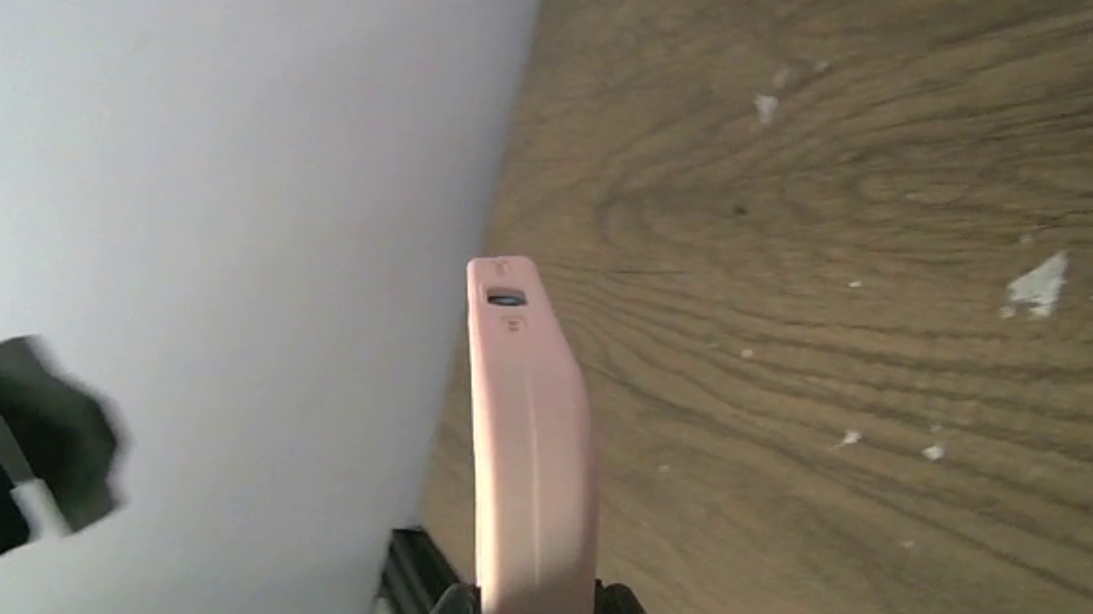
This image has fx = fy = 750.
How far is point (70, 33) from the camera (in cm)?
58.5
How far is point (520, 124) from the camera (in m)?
0.638
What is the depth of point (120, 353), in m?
0.639
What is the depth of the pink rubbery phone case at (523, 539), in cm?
7.6
